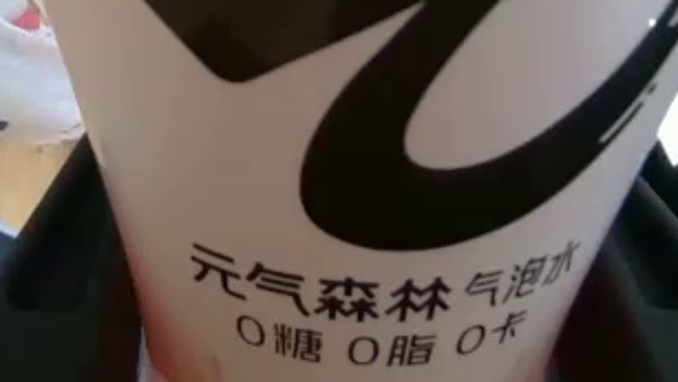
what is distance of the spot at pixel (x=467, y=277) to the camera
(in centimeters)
Looks like 7.3 centimeters.
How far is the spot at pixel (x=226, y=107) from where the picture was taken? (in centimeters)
I'd estimate 5.9 centimeters.
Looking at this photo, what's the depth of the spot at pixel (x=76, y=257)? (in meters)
Roughly 0.087 meters.
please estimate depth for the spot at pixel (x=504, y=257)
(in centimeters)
Roughly 7.2 centimeters from the viewpoint.
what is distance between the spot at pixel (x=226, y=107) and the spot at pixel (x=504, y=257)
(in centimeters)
It's about 3.1 centimeters.
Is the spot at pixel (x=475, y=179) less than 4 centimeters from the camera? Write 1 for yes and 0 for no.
0
